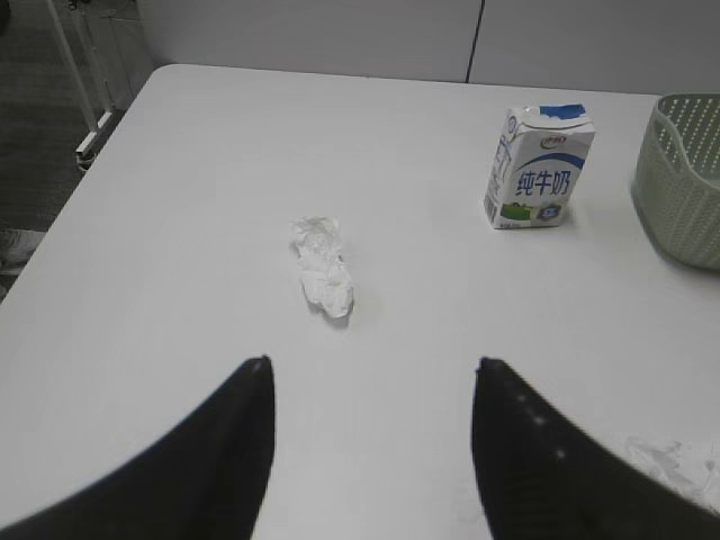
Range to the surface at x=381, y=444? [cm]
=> about 36.8 centimetres
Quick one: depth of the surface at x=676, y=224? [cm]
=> about 47.3 centimetres
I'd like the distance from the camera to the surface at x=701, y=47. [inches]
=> about 25.9 inches
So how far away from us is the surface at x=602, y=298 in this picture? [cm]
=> about 46.2 centimetres
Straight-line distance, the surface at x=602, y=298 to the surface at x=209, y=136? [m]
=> about 0.425 metres
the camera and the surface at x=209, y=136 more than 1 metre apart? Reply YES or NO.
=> NO
